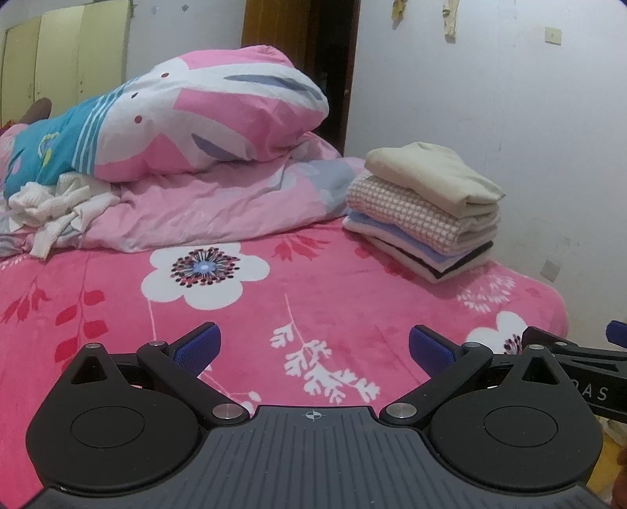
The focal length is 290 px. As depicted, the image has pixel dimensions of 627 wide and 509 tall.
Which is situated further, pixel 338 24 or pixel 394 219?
pixel 338 24

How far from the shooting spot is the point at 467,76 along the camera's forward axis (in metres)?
1.174

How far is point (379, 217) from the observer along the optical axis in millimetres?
566

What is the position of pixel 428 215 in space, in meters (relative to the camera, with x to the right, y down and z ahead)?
(0.194, -0.070, 0.475)

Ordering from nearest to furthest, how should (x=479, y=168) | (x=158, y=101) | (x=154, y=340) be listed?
1. (x=154, y=340)
2. (x=158, y=101)
3. (x=479, y=168)

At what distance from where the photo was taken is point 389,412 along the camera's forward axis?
0.198ft

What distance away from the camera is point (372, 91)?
180.1 cm

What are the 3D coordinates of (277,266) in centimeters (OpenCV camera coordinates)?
(-7.2, 1.9, 55.8)

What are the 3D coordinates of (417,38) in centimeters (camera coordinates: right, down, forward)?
(62.7, -132.8, 134.1)

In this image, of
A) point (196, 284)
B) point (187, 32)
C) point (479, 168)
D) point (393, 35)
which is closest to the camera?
point (196, 284)

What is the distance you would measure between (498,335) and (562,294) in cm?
101.9

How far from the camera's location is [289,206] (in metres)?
0.702

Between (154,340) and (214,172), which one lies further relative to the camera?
(214,172)

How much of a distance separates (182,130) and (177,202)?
0.591 ft

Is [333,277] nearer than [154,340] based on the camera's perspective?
No

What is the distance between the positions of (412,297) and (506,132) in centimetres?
116.9

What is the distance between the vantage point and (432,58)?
1314 millimetres

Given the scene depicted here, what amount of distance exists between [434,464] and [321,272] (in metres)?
0.509

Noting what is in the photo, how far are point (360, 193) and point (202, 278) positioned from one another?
356mm

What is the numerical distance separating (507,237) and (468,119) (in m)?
0.638

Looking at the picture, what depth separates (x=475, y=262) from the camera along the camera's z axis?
58.0cm

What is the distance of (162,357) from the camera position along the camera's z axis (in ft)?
0.270

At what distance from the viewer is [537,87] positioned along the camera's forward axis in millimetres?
876
